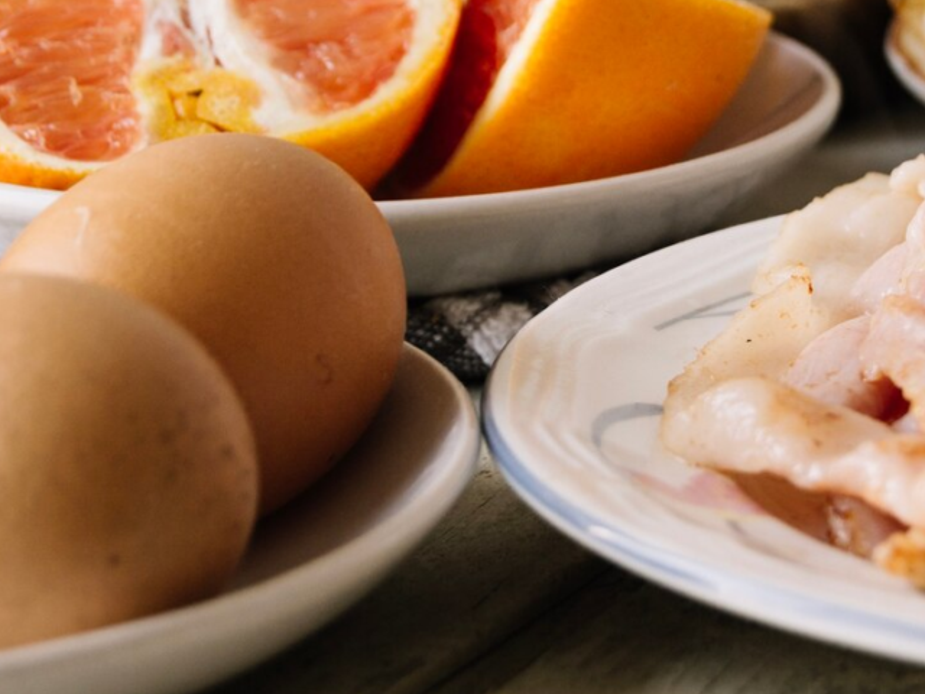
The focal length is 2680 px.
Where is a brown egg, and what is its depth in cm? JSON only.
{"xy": [247, 281], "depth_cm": 31.3}
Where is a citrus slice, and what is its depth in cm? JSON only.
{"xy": [190, 58], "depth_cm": 41.3}
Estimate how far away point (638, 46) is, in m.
0.41
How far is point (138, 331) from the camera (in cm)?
29.1
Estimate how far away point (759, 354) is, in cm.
33.5
